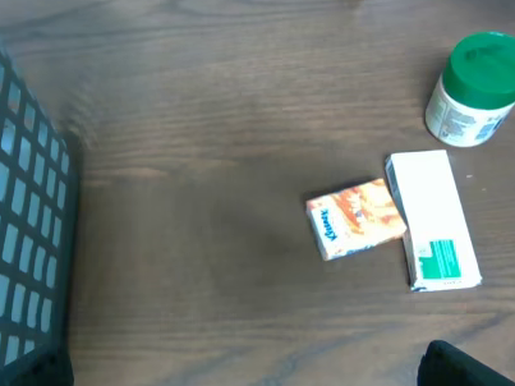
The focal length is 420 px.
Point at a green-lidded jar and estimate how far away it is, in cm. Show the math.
Pixel: (490, 69)
Edge pixels: (446, 68), (510, 110)
Size in the image = √((510 - 446)² + (110 - 68)²) = 77 px
Real size ≈ 6.4 cm
Depth = focal length · real size / size in the image = 420 · 6.4 / 77 = 34.9 cm
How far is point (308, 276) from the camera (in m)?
0.378
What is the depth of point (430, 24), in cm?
47.5
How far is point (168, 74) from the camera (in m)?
0.493
